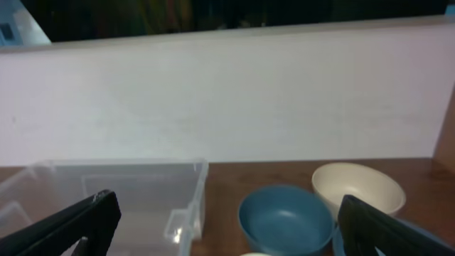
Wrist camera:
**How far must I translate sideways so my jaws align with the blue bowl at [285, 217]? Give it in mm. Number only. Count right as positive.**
124

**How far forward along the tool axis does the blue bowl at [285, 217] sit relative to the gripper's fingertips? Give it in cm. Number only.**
28.9

